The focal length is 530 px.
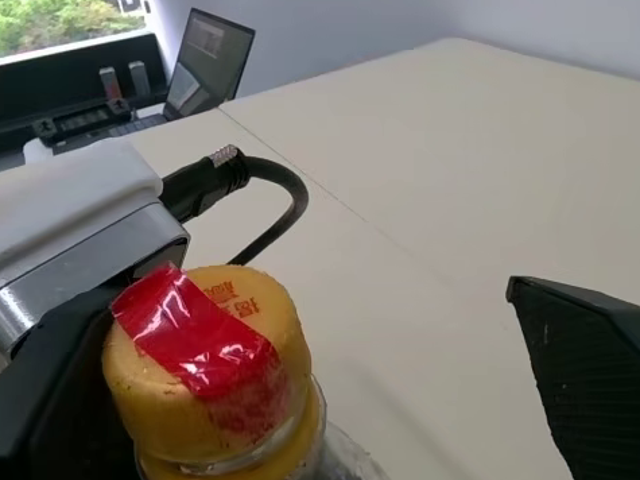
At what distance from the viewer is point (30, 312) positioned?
0.091m

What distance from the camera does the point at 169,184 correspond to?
125 millimetres

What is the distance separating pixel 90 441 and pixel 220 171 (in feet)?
0.267

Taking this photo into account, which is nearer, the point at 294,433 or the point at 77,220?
the point at 294,433

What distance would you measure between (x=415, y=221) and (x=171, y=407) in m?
0.372

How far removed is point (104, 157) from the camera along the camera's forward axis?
112mm

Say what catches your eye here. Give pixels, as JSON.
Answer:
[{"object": "black cable", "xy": [297, 196]}, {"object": "pale cream tabletop", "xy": [458, 162]}, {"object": "dark monitor", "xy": [206, 55]}]

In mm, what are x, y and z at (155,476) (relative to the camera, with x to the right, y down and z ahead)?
(-23, 33, 72)

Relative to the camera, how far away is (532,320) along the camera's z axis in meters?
0.097

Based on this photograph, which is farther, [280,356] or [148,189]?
[148,189]

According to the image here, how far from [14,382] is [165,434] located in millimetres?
20

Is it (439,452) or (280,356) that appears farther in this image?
(439,452)

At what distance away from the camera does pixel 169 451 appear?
0.220ft

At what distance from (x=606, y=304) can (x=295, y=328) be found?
0.153 feet

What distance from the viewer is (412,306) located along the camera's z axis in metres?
0.341

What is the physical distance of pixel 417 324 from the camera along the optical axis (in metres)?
0.326

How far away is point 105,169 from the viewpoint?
0.110 m

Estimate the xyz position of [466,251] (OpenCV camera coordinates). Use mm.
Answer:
(103, 8, 383)
